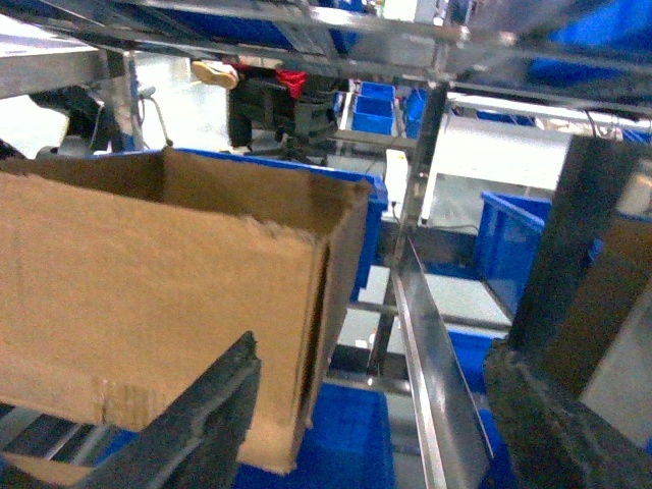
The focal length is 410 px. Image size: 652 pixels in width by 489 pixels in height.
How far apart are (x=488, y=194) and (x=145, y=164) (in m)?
0.653

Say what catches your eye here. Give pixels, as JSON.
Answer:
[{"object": "steel side rail", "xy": [433, 358]}]

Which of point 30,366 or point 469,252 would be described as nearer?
point 30,366

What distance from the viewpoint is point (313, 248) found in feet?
0.821

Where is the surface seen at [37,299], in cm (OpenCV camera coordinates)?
(-21.4, 3.4, 29.6)

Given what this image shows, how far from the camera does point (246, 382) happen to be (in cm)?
8.7

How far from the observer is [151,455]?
0.063 metres

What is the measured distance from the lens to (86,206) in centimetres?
26.9

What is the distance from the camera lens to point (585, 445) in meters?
0.066

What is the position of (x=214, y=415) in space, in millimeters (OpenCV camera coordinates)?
(-21, 29, 72)

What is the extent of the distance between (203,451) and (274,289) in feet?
0.639

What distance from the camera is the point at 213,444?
0.072 m

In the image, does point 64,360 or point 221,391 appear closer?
point 221,391

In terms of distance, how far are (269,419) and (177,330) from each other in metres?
0.091

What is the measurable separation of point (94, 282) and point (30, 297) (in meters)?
0.058

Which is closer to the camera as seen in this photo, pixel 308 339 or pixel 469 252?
pixel 308 339

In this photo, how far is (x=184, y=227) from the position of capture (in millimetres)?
259

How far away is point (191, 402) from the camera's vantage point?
7.4cm
